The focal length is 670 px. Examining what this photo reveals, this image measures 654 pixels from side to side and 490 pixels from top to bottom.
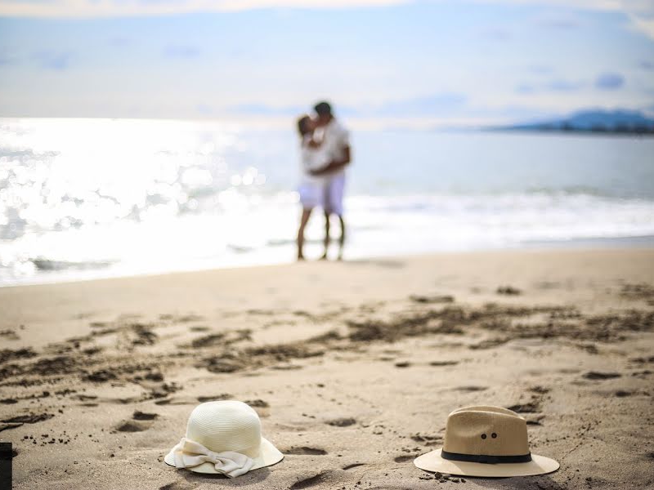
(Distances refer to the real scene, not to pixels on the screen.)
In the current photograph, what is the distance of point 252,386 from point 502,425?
162 centimetres

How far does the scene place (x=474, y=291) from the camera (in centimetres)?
648

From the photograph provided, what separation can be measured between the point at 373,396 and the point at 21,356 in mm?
2256

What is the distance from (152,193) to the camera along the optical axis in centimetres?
1785

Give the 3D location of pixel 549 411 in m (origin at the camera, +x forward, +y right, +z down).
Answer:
(3.58, 1.18, 0.88)

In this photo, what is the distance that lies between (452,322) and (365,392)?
1.66m

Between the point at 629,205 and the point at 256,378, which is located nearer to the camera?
the point at 256,378

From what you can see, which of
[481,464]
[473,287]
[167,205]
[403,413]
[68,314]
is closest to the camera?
[481,464]

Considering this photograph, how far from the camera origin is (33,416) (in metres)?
3.40

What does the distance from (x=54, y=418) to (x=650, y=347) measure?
12.5 feet

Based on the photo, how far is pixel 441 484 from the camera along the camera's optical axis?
274 centimetres

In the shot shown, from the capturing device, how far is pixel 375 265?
26.0ft

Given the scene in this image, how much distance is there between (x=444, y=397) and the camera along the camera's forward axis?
3.79 m

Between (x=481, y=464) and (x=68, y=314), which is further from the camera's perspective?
(x=68, y=314)

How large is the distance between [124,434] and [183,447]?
1.49 feet

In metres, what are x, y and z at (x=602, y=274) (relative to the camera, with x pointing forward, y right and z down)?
(7.39, 3.03, 0.33)

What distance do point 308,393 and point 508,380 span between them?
3.94ft

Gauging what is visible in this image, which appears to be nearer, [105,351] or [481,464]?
[481,464]

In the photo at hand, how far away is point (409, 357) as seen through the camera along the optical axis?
14.8 feet

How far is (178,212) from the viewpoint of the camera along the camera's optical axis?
15.1 m

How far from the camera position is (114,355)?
4.40m

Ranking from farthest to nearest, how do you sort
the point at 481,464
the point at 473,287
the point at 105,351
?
the point at 473,287, the point at 105,351, the point at 481,464

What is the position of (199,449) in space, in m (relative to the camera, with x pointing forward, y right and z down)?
(2.87, -0.54, 0.87)
